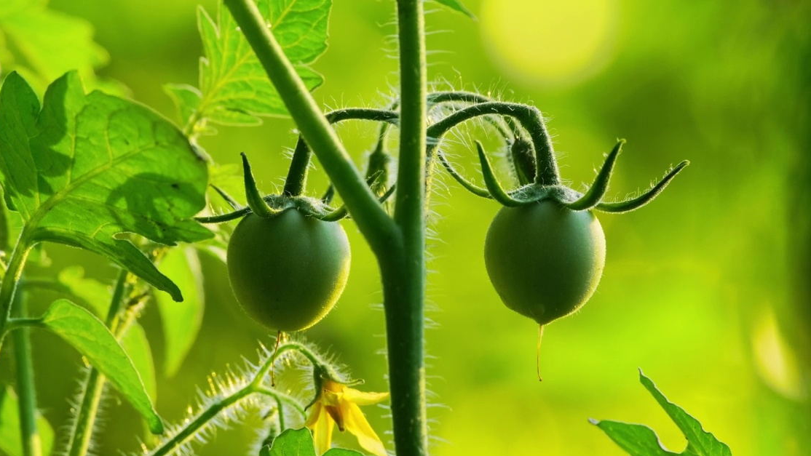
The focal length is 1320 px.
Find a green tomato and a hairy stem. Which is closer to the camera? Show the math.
Green tomato: at (544, 258), depth ~ 23.2 cm
Hairy stem: at (89, 409), depth ~ 27.2 cm
Comparison: 23.2 < 27.2
Closer to the camera: green tomato
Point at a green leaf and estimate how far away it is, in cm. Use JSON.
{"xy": [96, 172], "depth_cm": 21.3}
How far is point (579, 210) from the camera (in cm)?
23.5
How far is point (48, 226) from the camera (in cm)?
22.5
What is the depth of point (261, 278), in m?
0.24
